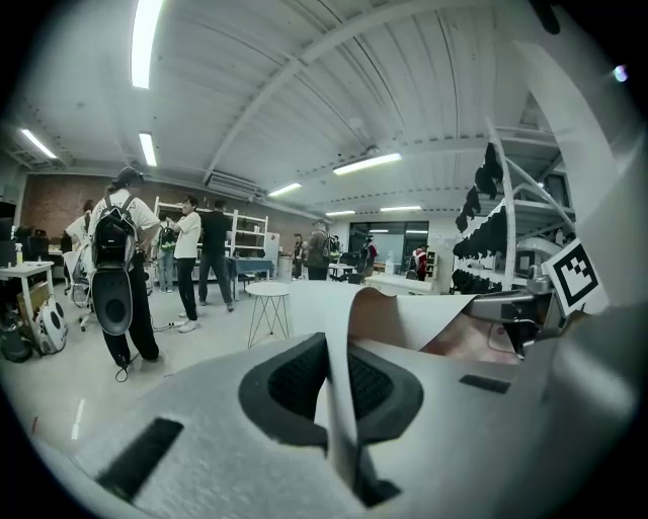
Input: Say the depth of the spot at pixel (x=206, y=241).
[A] 188 centimetres
[B] 347 centimetres
Output: A
Input: I want to know how far the spot at pixel (x=313, y=118) is from the camera.
[A] 80 centimetres
[B] 40 centimetres
[C] 160 centimetres
[D] 318 centimetres
Output: C
Input: Please compare the spot at pixel (x=423, y=188) and the spot at pixel (x=239, y=199) and say which is nearer to the camera.
[A] the spot at pixel (x=423, y=188)
[B] the spot at pixel (x=239, y=199)
Output: A
Input: Tell me the depth offset from the spot at pixel (x=382, y=125) to the spot at pixel (x=335, y=143).
[A] 55 centimetres
[B] 26 centimetres
Output: A
Input: depth from camera for the spot at pixel (x=381, y=280)
[A] 173 centimetres
[B] 381 centimetres
Output: A
Input: What is the true 3D distance from the spot at pixel (x=335, y=143) to the spot at pixel (x=313, y=118)?
[A] 36 centimetres
[B] 61 centimetres
Output: B
